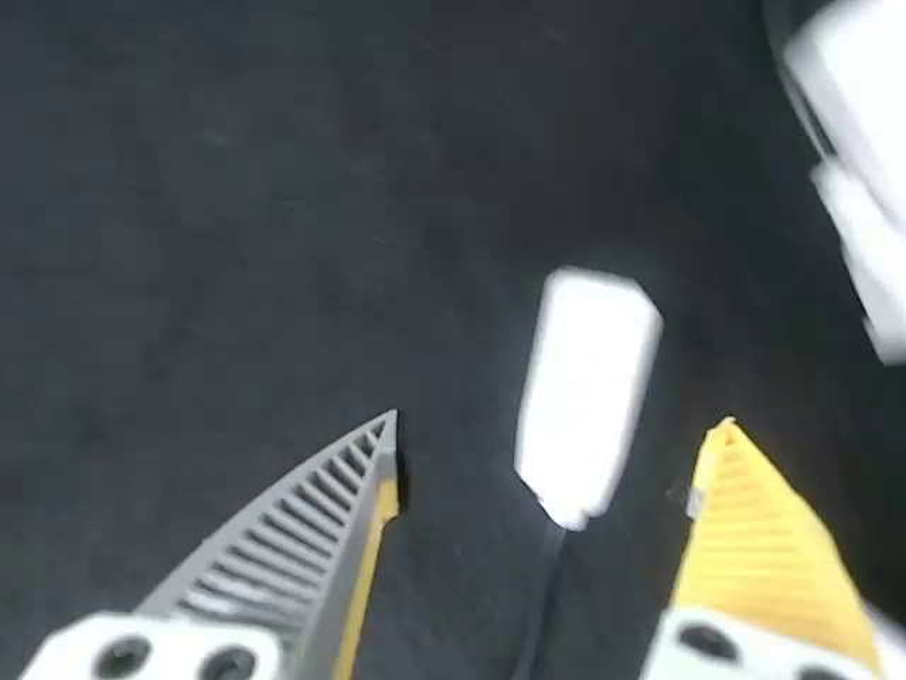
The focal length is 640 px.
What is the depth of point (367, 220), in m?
0.181
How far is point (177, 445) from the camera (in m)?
0.197
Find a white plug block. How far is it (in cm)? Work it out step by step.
Pixel: (599, 322)
Edge pixels: (559, 524), (608, 276)
Apparent size = sqrt((608 - 559)^2 + (524 - 276)^2) = 253 px
Actual size: about 6.7 cm
Distance = focal length * actual size / apparent size = 640 * 6.7 / 253 = 16.9 cm
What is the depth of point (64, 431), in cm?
20.6
